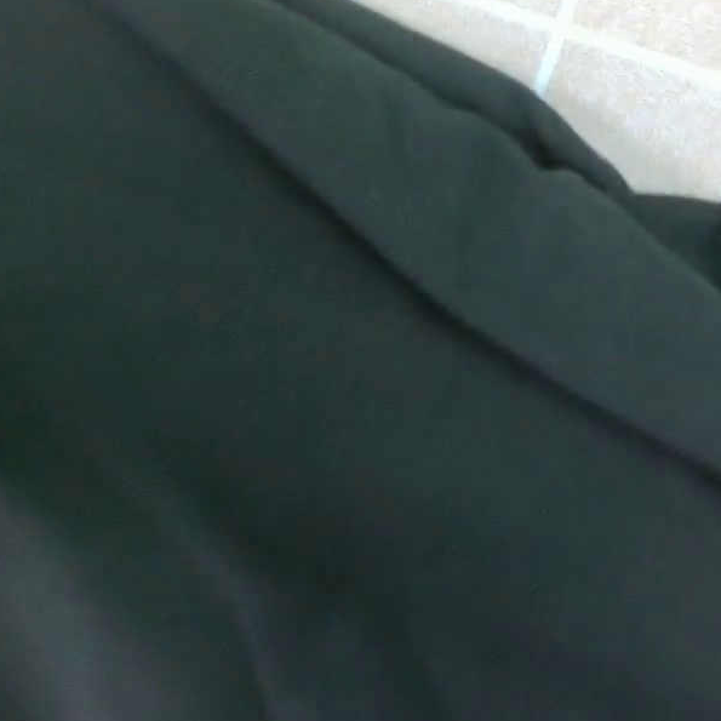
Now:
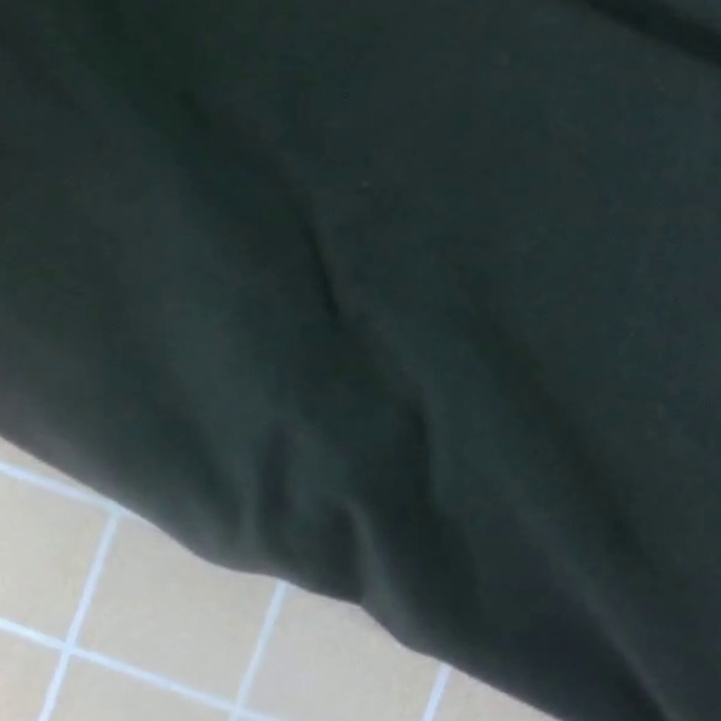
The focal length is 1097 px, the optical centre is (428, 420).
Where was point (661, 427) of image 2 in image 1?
out of view
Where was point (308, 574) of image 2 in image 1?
out of view
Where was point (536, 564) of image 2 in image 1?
out of view
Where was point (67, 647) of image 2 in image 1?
out of view
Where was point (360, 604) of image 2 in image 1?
out of view
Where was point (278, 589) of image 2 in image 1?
out of view
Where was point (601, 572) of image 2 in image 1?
out of view
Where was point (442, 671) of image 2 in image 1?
out of view
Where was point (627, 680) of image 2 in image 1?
out of view
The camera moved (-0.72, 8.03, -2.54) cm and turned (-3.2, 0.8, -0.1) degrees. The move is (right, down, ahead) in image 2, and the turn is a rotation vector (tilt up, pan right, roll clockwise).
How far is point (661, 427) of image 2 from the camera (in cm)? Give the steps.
In image 1: out of view, so can't triangulate
Depth: about 27.5 cm
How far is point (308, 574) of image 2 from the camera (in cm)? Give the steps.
In image 1: out of view, so can't triangulate
Depth: about 28.3 cm
